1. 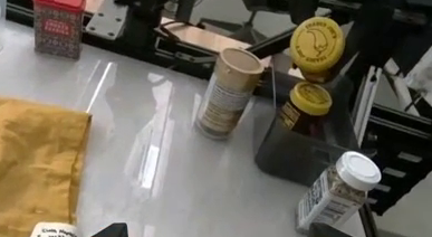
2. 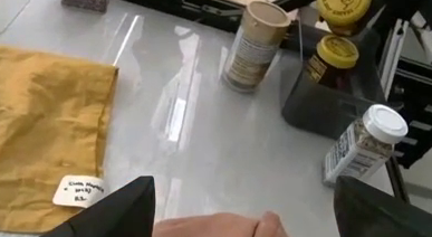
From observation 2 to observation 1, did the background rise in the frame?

no

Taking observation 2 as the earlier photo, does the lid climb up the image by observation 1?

no

